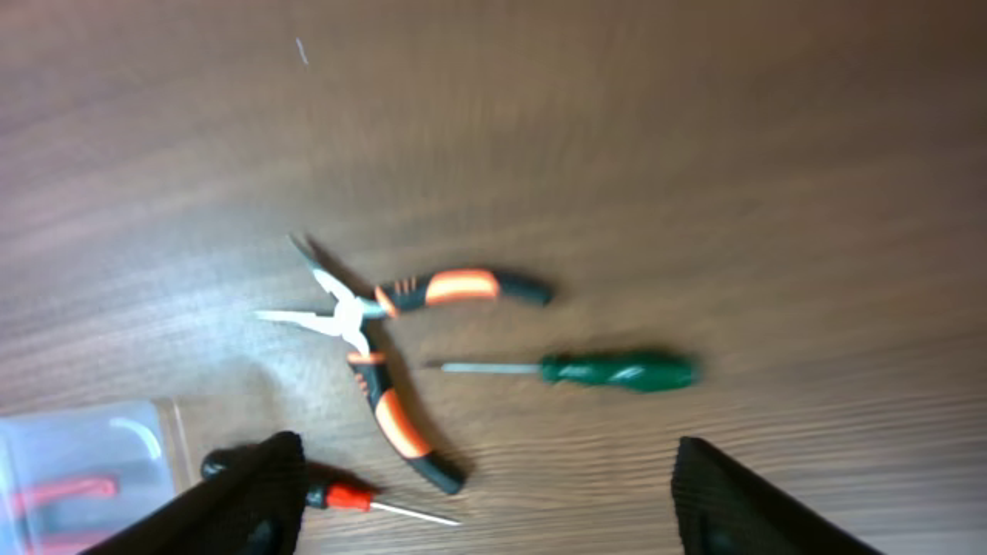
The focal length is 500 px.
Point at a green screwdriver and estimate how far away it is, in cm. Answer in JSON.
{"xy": [642, 370], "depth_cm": 23.7}
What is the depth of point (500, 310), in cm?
26.5
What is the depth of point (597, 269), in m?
0.257
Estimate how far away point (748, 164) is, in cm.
24.7
